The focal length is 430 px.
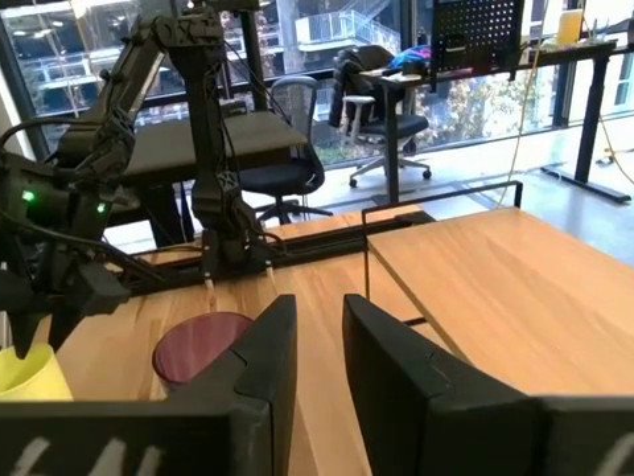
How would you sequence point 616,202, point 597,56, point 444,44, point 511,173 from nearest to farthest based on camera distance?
point 444,44 < point 597,56 < point 616,202 < point 511,173

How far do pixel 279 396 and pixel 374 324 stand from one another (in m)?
0.03

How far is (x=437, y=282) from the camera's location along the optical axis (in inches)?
16.45

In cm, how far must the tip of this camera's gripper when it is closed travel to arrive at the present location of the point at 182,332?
29.3

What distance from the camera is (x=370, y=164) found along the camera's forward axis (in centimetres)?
353.8

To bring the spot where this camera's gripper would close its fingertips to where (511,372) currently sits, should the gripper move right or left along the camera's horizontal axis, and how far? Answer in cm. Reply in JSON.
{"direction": "right", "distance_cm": 13.2}

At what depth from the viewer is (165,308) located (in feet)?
2.23

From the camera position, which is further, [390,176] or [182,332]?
[390,176]

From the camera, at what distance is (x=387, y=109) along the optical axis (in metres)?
2.91

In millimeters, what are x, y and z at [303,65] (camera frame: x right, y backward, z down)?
(-118, -3455, -1395)

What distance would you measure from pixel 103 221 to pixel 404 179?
330.4 cm

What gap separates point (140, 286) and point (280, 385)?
0.73 meters

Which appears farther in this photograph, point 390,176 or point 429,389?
point 390,176

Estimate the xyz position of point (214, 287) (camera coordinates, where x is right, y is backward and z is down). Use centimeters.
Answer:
(-17.7, -72.4, 8.5)

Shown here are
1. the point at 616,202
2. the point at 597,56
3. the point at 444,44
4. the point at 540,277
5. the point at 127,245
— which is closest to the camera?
the point at 540,277

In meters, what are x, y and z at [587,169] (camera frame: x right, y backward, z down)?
(1.942, -3.222, -0.492)

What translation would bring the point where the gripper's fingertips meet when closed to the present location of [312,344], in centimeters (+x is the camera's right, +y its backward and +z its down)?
(-0.9, -46.4, 12.4)

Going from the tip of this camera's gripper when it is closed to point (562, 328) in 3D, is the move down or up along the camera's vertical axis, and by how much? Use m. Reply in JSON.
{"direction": "down", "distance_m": 0.051}

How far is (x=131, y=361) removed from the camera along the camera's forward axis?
0.57m

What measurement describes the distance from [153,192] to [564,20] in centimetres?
275.5

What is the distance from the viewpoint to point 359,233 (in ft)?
2.74

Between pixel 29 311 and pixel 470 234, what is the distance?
48.0 centimetres

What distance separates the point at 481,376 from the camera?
0.221 feet

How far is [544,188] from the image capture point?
329.9 cm

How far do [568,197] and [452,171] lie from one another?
0.86 metres

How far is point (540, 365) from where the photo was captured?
31.0 centimetres

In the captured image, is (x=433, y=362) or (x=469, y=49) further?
(x=469, y=49)
